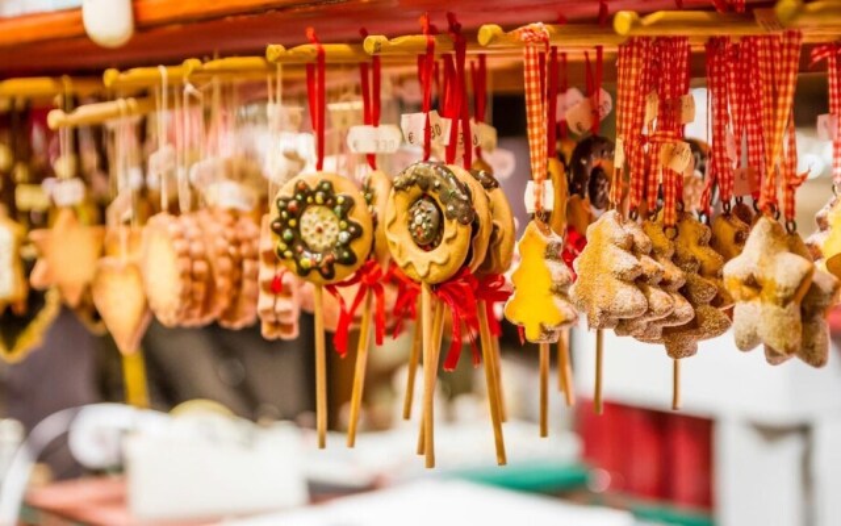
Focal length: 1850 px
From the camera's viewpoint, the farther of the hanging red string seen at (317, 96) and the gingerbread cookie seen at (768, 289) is the hanging red string.
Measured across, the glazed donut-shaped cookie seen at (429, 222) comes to 71 millimetres.
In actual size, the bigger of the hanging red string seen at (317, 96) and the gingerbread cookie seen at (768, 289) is the hanging red string.
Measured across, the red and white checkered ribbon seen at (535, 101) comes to 11 millimetres.
